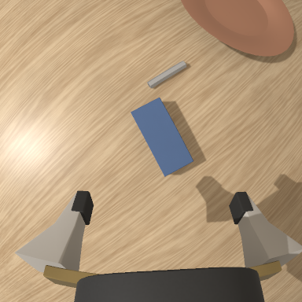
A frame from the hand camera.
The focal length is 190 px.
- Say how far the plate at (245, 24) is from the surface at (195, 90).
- Roughly 13.0 cm in a straight line.
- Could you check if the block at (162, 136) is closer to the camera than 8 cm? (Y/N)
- N.
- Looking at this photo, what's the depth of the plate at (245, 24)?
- Maybe 19.9 cm.
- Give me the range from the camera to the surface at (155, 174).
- The camera is 20.4 cm from the surface at (155, 174).
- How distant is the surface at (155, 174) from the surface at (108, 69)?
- ~12.9 cm
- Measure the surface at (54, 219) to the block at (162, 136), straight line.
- Approximately 16.3 cm.
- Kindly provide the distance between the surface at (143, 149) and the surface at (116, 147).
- Straight line: 2.9 cm.
